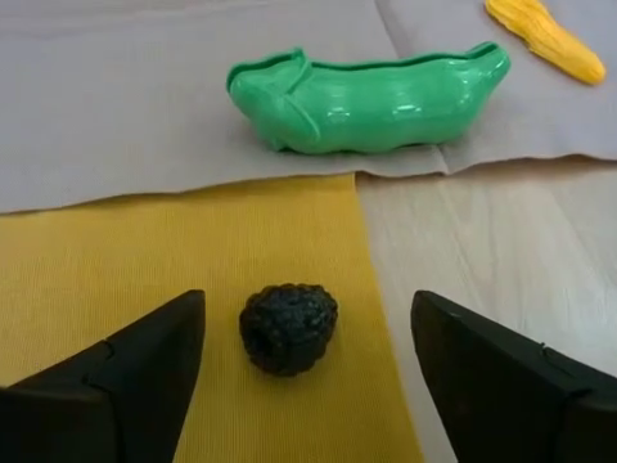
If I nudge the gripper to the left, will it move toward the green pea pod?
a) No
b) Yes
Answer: a
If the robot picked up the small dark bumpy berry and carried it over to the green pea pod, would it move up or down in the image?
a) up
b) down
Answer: a
